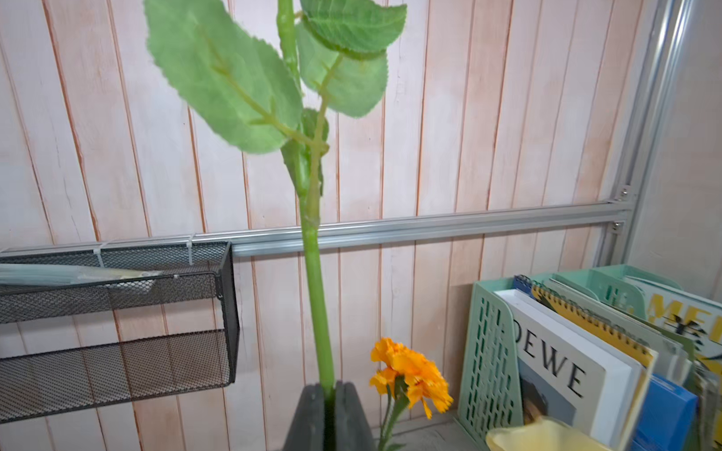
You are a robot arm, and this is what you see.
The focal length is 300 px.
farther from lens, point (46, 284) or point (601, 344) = point (601, 344)
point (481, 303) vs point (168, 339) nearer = point (168, 339)
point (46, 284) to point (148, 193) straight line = 0.147 m
